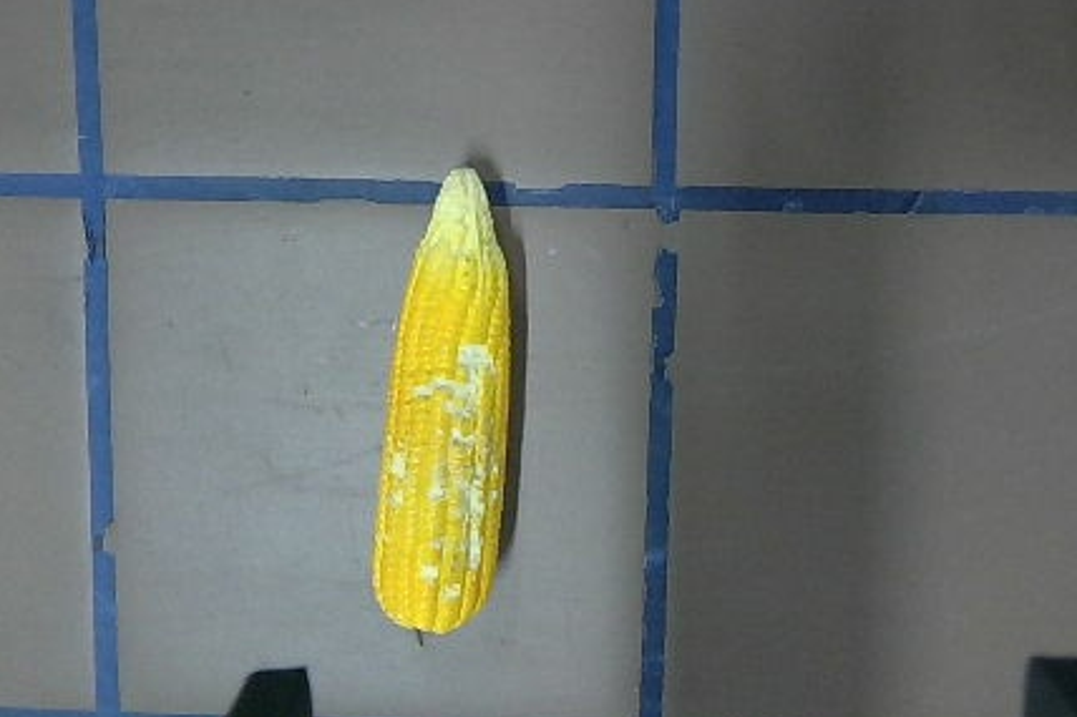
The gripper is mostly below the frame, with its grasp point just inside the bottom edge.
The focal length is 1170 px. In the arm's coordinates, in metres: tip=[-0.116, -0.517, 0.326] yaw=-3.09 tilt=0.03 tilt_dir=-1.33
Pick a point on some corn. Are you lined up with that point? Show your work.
Corn: pixel (441, 494)
Spot straight below the gripper: (608, 342)
Offset right in the picture ≈ -0.066 m
Offset up in the picture ≈ -0.051 m
Picture right, in the arm's axes = (cos(yaw), sin(yaw)) = (cos(-3.09), sin(-3.09)) = (-0.999, -0.052)
Picture up, in the arm's axes = (-sin(yaw), cos(yaw)) = (0.052, -0.999)
Move = offset right * picture right + offset up * picture up = -0.066 * (-0.999, -0.052) + (-0.051) * (0.052, -0.999) = (0.063, 0.054) m
Goal = tip + move = (-0.116, -0.517) + (0.063, 0.054) = (-0.053, -0.463) m
Length of the move = sqrt(0.063^2 + 0.054^2) = 0.083 m
Lined up (within 0.02 m)? 0.083 >= 0.02, so no
